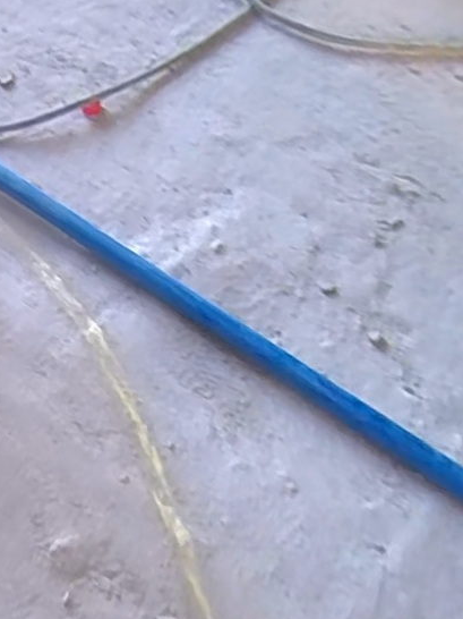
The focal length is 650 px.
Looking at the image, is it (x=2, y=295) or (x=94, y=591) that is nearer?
(x=94, y=591)

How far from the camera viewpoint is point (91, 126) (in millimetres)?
634

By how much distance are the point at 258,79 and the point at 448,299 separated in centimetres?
29.2

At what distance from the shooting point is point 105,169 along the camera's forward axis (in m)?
0.609

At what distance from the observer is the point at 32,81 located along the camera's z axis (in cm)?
66.5

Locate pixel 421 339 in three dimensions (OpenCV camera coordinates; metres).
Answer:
(0.145, 0.027, 0.539)

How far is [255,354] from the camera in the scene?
0.505 meters

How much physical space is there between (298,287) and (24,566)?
1.001ft

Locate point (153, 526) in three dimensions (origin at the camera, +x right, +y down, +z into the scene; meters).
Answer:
(-0.055, 0.151, 0.434)

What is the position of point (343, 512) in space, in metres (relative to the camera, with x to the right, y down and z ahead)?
(0.075, 0.143, 0.458)

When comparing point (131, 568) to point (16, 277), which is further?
point (16, 277)

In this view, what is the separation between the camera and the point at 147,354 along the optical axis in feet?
1.658

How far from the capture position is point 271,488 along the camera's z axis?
18.13 inches

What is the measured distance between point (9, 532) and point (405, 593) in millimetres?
269

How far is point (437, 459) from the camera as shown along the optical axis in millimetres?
468

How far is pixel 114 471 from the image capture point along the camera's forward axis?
452mm

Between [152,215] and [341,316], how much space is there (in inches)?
7.36

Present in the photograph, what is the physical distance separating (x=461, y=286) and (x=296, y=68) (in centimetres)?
28.3

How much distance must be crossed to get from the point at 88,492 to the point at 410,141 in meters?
0.449

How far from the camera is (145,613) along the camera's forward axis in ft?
1.334
